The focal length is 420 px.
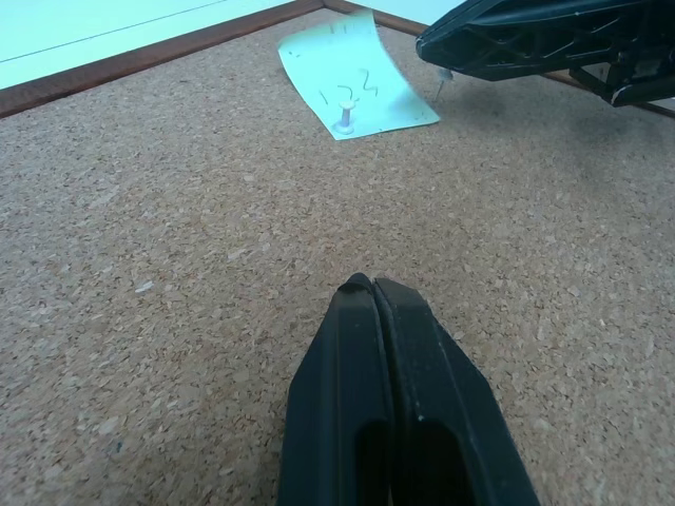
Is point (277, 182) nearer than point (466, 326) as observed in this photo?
No

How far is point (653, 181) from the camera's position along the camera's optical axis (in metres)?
0.164

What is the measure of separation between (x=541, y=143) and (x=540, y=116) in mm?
26

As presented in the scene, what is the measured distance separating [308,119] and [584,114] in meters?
0.134

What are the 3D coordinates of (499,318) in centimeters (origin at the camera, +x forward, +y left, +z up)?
(11.2, -4.3, -1.7)

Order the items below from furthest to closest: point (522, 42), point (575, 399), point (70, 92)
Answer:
1. point (70, 92)
2. point (522, 42)
3. point (575, 399)

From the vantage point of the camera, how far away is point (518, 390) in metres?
0.098

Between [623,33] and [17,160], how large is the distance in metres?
0.212

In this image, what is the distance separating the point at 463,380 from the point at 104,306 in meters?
0.087

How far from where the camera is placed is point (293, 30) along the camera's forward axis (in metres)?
0.249

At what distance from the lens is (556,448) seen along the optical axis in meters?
0.089

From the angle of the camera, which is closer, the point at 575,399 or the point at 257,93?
the point at 575,399

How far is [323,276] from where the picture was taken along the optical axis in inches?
4.57

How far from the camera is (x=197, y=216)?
12.9 cm

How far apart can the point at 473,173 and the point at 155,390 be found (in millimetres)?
128

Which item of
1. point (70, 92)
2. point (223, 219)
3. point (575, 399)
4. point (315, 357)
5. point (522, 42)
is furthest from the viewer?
point (70, 92)

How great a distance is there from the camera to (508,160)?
0.545ft

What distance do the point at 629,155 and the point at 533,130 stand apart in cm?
4.1

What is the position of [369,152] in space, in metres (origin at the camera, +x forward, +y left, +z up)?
(0.161, -0.012, 0.040)

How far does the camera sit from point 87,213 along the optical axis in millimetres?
125

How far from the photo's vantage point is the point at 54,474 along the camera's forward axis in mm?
77

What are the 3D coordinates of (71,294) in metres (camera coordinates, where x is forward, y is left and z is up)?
(0.105, 0.068, -0.010)

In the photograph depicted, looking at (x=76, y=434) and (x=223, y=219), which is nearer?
(x=76, y=434)
